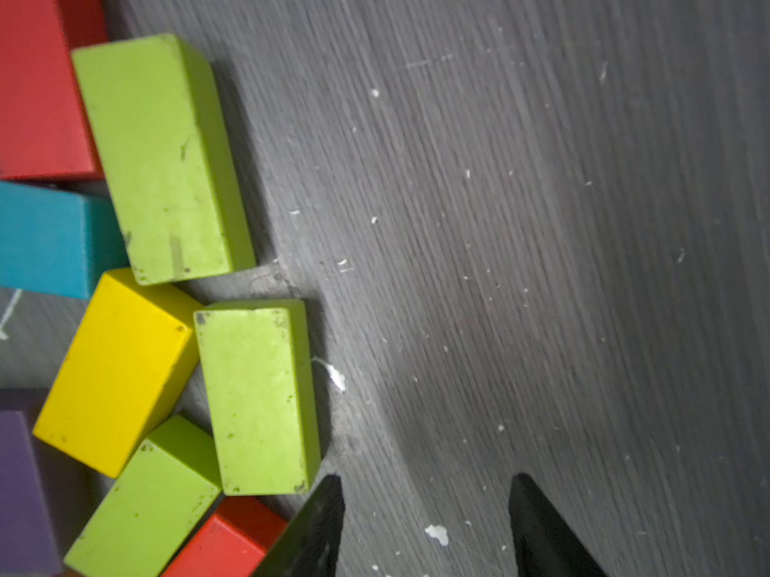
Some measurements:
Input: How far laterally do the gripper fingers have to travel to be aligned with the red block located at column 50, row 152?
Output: Probably 4 inches to the left.
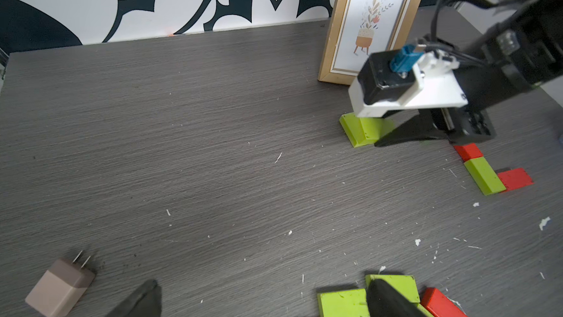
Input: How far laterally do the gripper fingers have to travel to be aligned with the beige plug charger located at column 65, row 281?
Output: Probably 9 inches to the left.
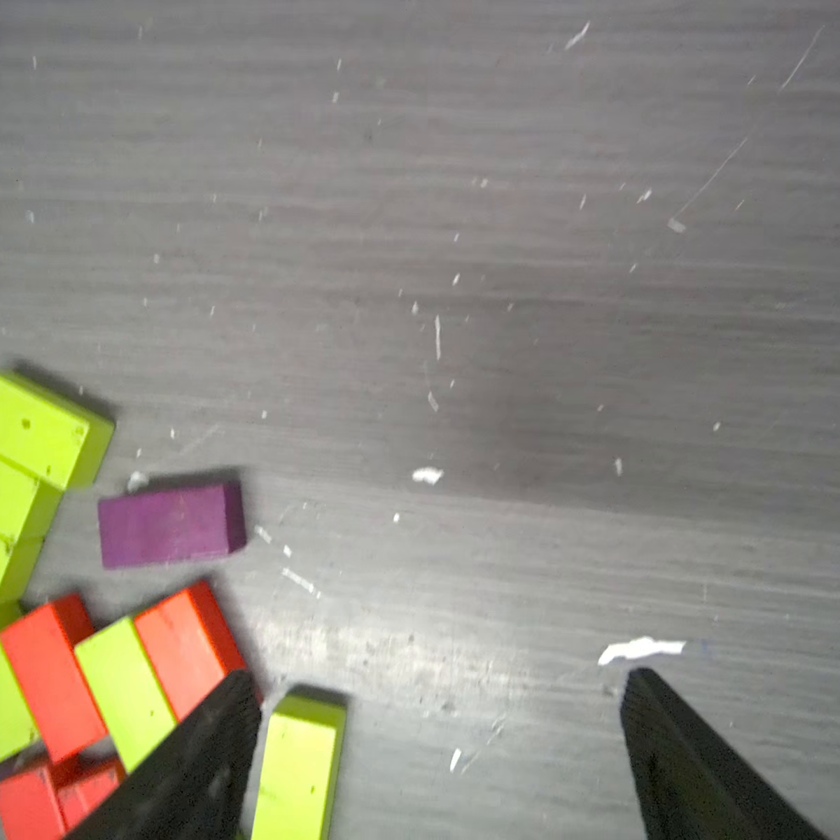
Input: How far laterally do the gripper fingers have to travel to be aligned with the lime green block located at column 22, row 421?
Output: Probably 7 inches to the left.
